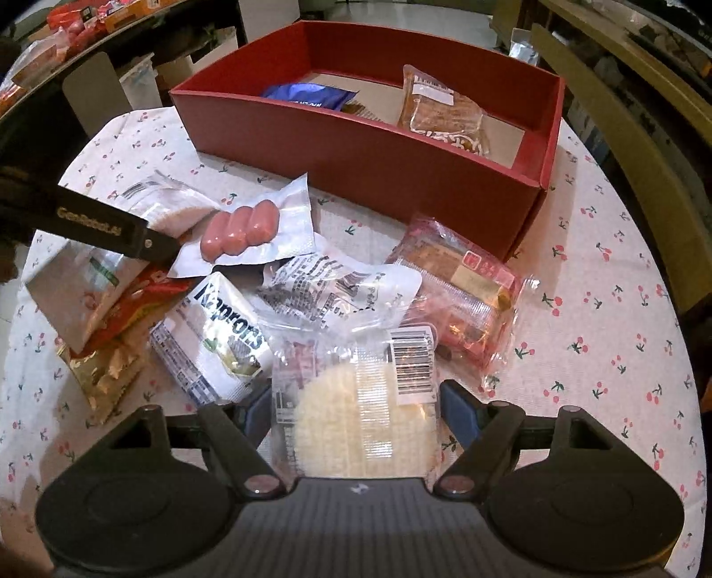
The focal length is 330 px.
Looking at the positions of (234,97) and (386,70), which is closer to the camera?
(234,97)

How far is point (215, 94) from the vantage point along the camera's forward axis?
186 mm

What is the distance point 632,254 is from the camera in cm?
19.7

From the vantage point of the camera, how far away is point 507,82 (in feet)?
0.748

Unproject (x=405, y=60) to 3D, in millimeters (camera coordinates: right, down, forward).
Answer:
(45, -250, 262)

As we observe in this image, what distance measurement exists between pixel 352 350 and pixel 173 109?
0.387m

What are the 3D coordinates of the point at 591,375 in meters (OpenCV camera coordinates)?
(0.137, 0.039, 0.159)

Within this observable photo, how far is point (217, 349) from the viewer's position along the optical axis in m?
0.154

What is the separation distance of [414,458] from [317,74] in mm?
388

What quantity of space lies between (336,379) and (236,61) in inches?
11.96

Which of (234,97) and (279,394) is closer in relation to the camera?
(279,394)

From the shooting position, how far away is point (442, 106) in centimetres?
22.6

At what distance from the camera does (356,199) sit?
213 millimetres

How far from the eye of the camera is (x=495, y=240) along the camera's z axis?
17.6 cm

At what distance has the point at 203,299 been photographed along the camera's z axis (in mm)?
166

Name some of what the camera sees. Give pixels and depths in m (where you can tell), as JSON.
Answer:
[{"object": "gold bag", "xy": [106, 373], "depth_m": 0.159}, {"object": "crinkled clear wrapper", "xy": [329, 288]}, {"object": "pink wrapped cake", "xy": [463, 288], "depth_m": 0.157}, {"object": "red box", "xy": [365, 150], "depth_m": 0.171}, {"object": "sausage pack", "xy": [243, 230], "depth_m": 0.188}, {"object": "pale round rice cake", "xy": [365, 413], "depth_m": 0.109}]

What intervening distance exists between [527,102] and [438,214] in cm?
18.2

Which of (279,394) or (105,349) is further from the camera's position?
(105,349)
